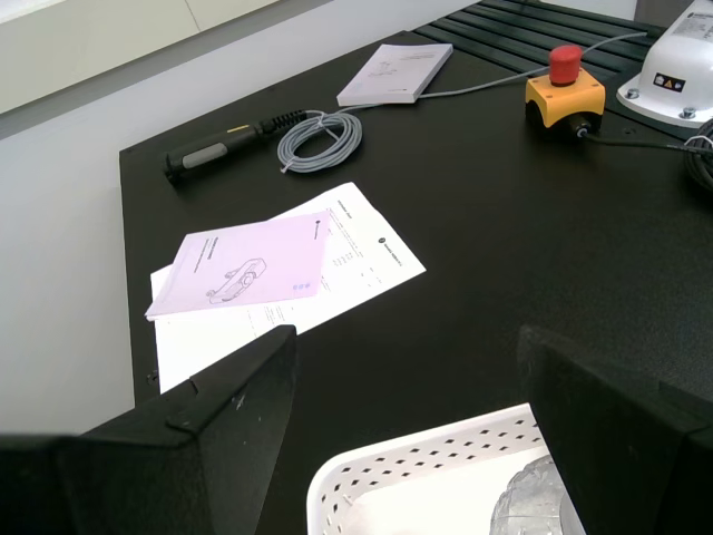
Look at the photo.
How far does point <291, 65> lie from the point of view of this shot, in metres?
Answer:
The camera is separated from point <291, 65> by 0.979 m.
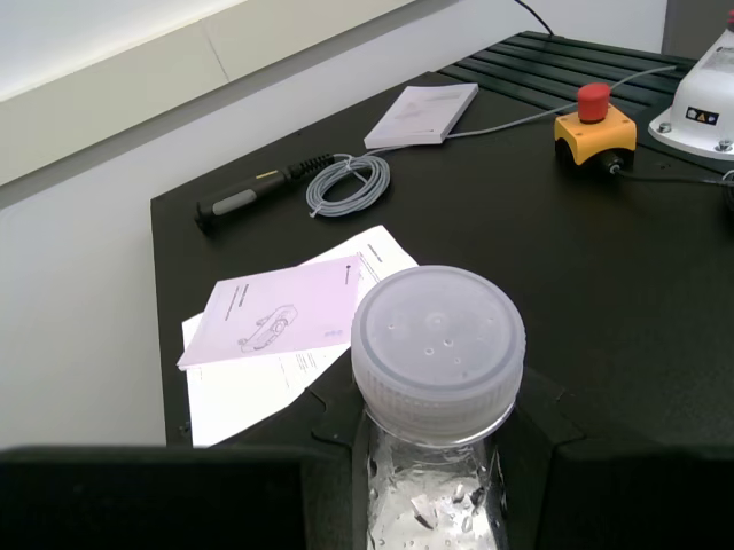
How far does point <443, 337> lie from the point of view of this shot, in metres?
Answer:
The camera is separated from point <443, 337> by 0.078 m.
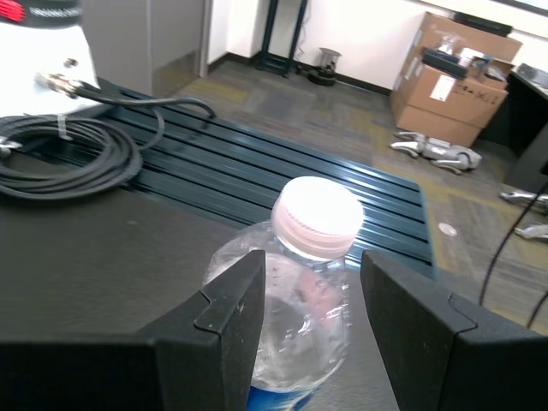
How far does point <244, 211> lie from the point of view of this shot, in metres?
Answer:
The camera is separated from point <244, 211> by 0.415 m.
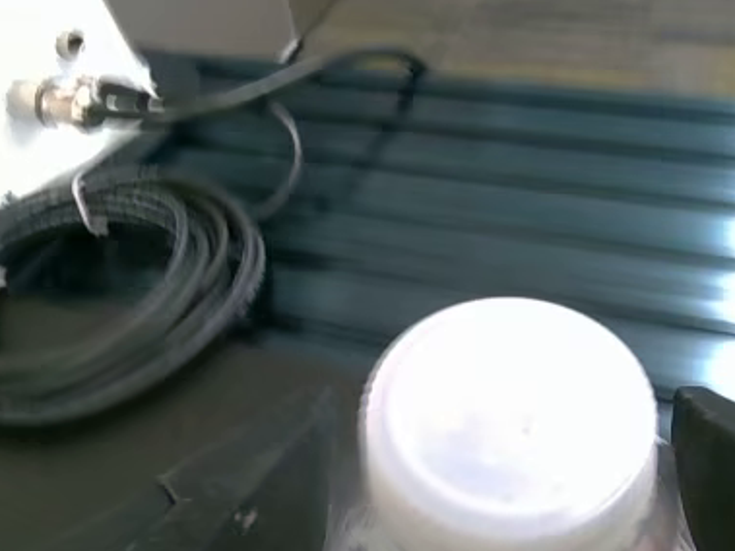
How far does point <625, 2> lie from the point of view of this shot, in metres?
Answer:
The camera is separated from point <625, 2> by 2.305 m.
